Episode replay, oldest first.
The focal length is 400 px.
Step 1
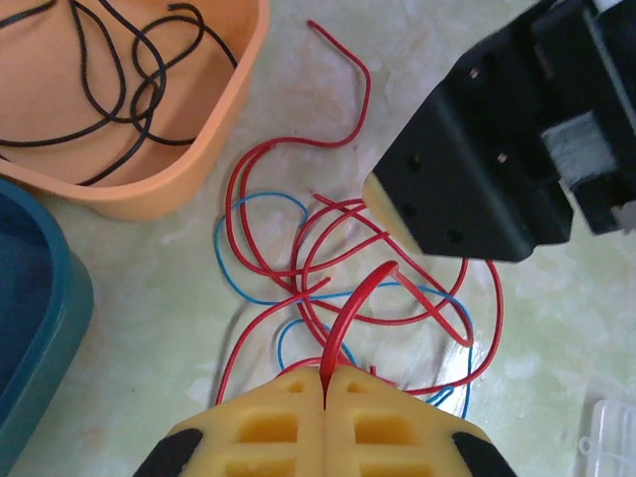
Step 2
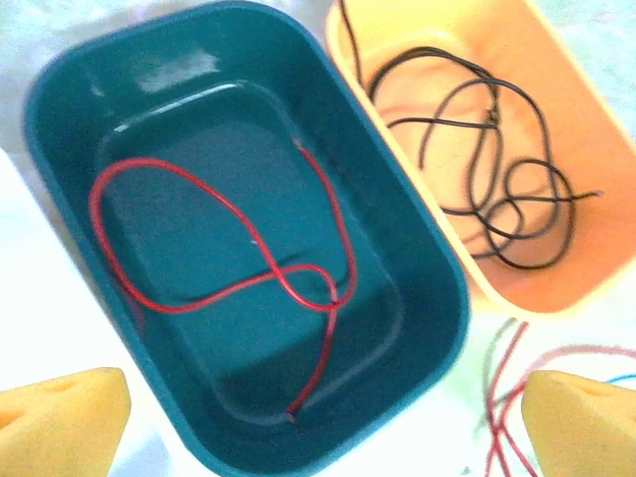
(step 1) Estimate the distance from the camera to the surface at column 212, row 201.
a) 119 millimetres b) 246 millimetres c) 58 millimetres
b
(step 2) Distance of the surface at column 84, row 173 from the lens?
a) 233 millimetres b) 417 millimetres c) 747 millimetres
a
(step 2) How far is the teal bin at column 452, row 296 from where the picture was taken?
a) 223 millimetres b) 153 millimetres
a
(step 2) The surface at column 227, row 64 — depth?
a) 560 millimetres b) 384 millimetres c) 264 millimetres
c
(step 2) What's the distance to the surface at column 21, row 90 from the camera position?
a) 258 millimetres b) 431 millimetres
a
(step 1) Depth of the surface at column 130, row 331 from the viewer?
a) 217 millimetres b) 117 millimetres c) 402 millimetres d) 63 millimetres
a
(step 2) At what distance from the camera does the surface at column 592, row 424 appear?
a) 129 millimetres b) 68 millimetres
b
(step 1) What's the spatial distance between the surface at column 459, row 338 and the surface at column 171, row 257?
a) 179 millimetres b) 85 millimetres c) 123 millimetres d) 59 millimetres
a
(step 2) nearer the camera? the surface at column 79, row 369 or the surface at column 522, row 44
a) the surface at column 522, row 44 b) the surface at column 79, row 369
b
